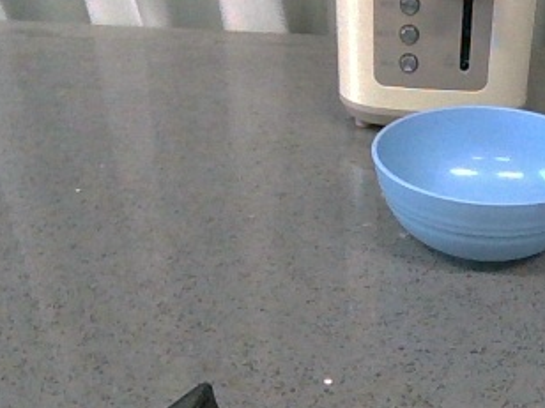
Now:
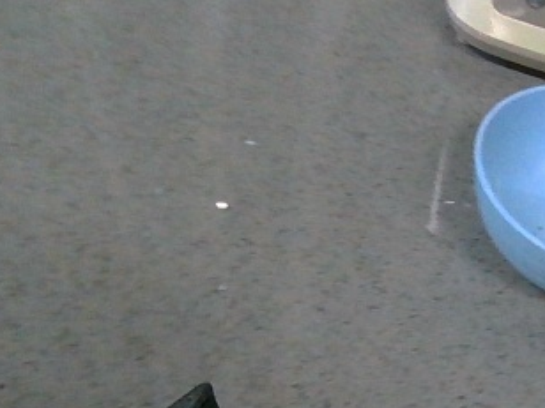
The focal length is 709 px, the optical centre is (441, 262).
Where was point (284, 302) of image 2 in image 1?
[227, 311]
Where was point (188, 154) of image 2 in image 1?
[128, 230]
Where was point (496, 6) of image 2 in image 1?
[378, 80]
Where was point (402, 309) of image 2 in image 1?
[337, 299]
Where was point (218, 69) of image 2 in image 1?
[148, 174]
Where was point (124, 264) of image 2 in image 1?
[76, 308]
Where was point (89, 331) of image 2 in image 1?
[47, 357]
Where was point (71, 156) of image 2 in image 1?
[20, 246]
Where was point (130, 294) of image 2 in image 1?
[83, 326]
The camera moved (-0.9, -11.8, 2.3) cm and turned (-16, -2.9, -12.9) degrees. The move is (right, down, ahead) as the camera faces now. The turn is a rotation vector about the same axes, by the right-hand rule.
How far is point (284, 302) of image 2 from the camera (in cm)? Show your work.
In image 1: (227, 311)
Lens distortion: small
With the camera's turn undone = (227, 311) rotated by (16, 2.9, 12.9) degrees = (277, 67)
Disparity in y = 67 - 302 = -235 px
Pixels from centre = 67 - 262 = -195 px
Depth = (focal length × move down - pixels from centre × move ahead) / disparity = (709 × (-11.8) - (-195) × 2.3) / (-235) = (-8366.2 - (-448.5)) / (-235) = -7917.7 / (-235) = 33.7 cm
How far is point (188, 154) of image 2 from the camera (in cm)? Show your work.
In image 1: (128, 230)
Lens distortion: small
With the camera's turn undone = (128, 230) rotated by (16, 2.9, 12.9) degrees = (189, -42)
Disparity in y = -42 - 154 = -196 px
Pixels from centre = -42 - 262 = -304 px
Depth = (focal length × move down - pixels from centre × move ahead) / disparity = (709 × (-11.8) - (-304) × 2.3) / (-196) = (-8366.2 - (-699.2)) / (-196) = -7667 / (-196) = 39.1 cm
